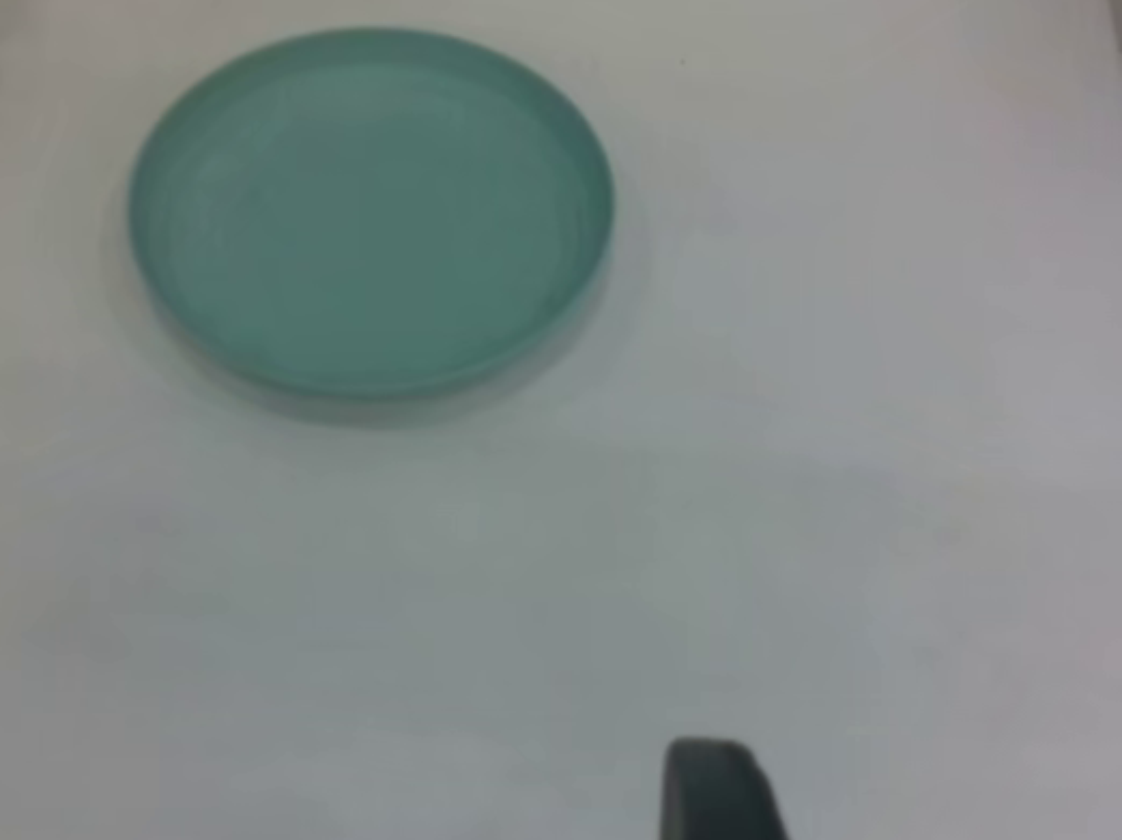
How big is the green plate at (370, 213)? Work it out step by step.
True size ≈ 19.8 cm
Edge pixels: (132, 213), (611, 213)
Size in the image = 611 − 132 = 479 px
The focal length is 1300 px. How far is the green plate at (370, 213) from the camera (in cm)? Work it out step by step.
Distance from the camera = focal length × true size / size in the image = 1300 × 19.8 / 479 = 53.7 cm
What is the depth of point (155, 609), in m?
0.470
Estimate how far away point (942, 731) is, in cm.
45.0
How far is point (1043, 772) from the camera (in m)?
0.444
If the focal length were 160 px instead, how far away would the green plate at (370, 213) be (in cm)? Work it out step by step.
Distance from the camera = focal length × true size / size in the image = 160 × 19.8 / 479 = 6.6 cm
